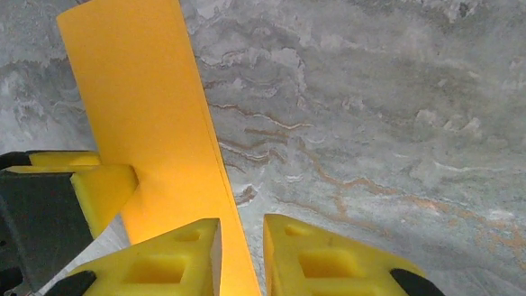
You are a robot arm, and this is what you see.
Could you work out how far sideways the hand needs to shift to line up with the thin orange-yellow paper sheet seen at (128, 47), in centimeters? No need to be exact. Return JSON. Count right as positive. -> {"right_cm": -6}
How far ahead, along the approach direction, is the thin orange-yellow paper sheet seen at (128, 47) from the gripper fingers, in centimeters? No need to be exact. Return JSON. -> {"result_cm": 12}
